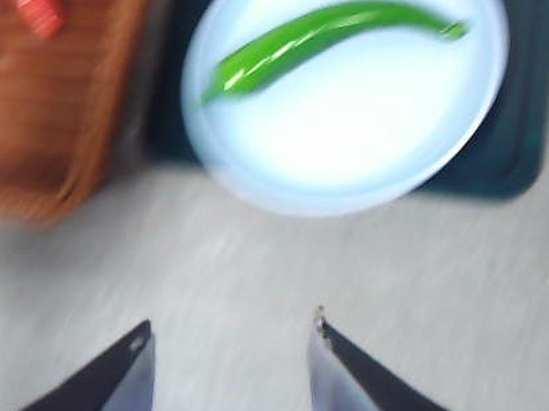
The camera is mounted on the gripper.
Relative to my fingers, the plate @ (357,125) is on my right.
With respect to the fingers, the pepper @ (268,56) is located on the right.
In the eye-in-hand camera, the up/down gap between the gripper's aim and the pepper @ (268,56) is 0.030 m up.
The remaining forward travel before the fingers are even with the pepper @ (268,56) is 0.301 m.
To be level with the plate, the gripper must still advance 0.282 m.
